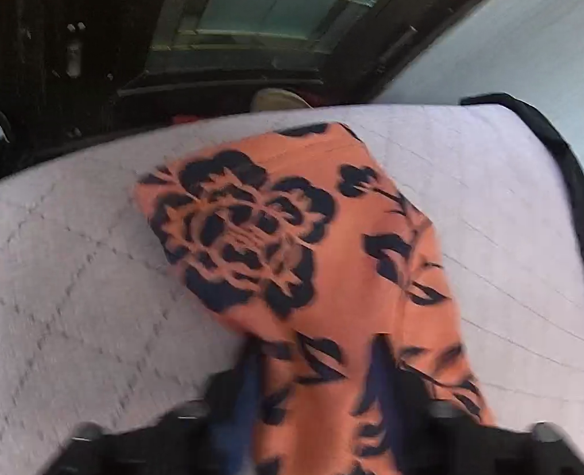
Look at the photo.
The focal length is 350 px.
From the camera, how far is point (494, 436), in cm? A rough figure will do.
6 cm
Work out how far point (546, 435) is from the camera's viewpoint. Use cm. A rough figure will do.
6 cm
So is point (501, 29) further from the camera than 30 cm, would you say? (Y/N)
Y
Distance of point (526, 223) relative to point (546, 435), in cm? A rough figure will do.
31 cm
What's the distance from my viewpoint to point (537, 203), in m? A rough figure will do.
0.34 m
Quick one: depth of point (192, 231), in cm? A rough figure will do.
12 cm
